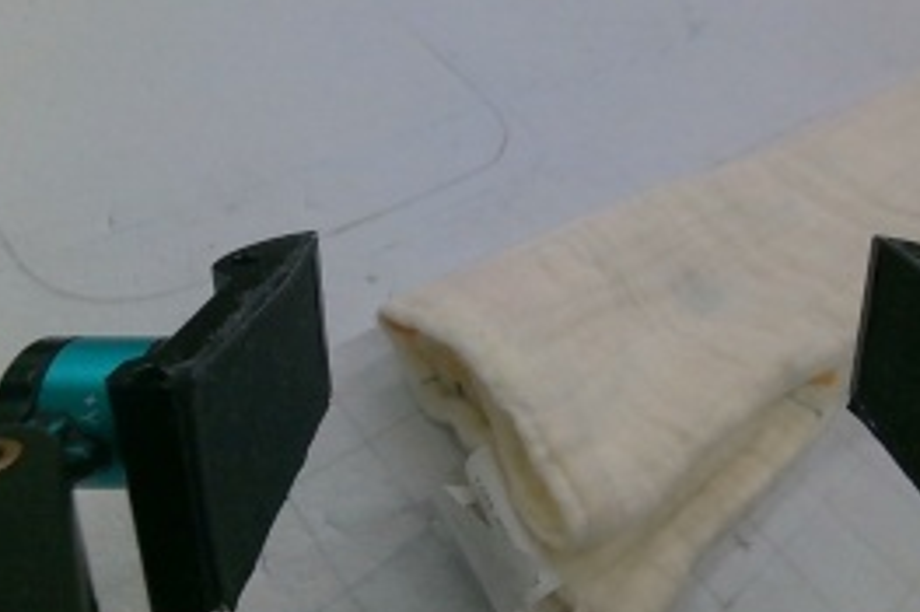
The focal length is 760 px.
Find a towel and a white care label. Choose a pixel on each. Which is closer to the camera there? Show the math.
Towel: at (627, 354), depth ≈ 17.6 cm
White care label: at (515, 575), depth ≈ 13.4 cm
Compare the depths: 13.4 < 17.6
Closer to the camera: white care label
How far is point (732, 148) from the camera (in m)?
0.272
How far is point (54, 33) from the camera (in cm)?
23.5
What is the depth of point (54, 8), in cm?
24.3
